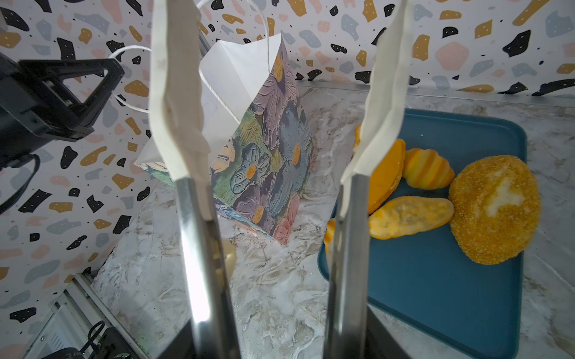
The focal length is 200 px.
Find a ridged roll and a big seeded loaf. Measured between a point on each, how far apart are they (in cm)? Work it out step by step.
Ridged roll: at (427, 169), depth ~ 34.0 cm
Big seeded loaf: at (494, 208), depth ~ 28.0 cm
Offset across the image ~ 7.3 cm
Depth offset = 34.0 - 28.0 = 6.0 cm
Straight-line distance = sqrt(offset across the image**2 + depth offset**2) = sqrt(7.3**2 + 6.0**2) = 9.4 cm
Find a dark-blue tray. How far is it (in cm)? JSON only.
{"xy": [436, 295], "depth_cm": 30.3}
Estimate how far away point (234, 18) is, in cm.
56.1
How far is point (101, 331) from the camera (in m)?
0.446
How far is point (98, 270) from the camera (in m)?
0.589
